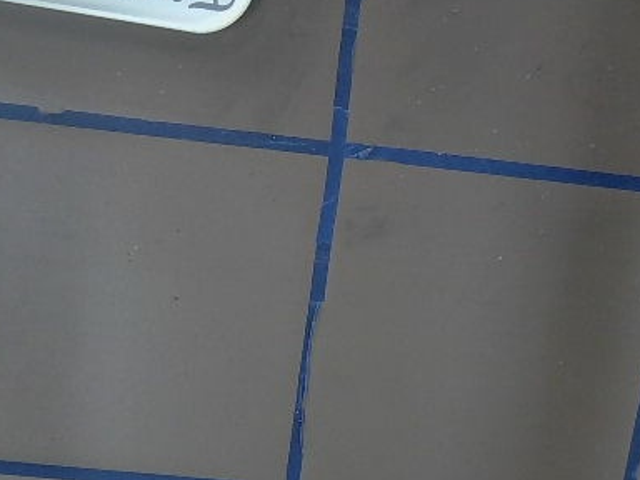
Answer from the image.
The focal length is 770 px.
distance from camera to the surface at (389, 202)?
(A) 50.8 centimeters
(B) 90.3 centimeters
(A)
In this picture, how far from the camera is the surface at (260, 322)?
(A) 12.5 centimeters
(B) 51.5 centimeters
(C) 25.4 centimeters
(B)
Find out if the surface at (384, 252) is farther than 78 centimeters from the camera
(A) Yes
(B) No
(B)
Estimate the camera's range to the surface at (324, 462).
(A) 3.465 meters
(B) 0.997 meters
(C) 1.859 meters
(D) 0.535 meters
(D)
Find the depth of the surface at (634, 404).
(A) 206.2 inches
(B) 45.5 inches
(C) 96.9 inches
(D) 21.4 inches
(D)
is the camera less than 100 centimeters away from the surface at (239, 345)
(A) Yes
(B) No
(A)
